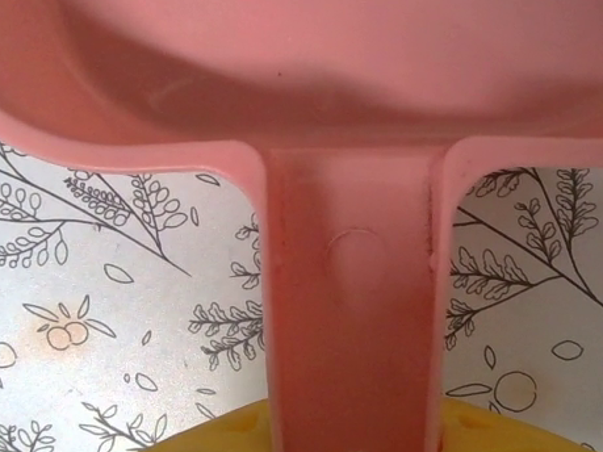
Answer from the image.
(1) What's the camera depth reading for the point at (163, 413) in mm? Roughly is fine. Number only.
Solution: 111
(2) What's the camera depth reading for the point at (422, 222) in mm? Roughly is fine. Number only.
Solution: 68
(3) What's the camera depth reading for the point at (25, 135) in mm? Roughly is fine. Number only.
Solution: 74
